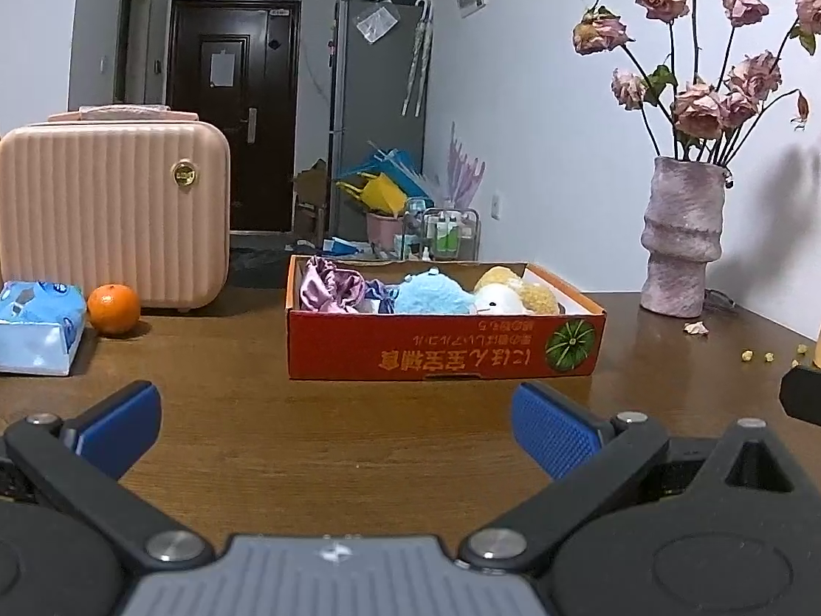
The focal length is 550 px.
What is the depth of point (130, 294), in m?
0.597
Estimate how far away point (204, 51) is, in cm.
460.2
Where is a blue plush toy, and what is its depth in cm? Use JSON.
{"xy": [433, 295], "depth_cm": 56.8}
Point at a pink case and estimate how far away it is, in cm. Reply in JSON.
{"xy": [117, 218], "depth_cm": 62.4}
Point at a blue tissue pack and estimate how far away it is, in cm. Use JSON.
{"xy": [26, 326], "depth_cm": 45.4}
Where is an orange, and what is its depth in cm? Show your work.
Position in the image: (113, 308)
Edges: (113, 283), (113, 337)
Size in the image = 337 - 283 = 54 px
True size ≈ 6.0 cm
Distance from the camera = focal length · true size / size in the image = 550 · 6.0 / 54 = 61.1 cm
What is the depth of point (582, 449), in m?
0.100
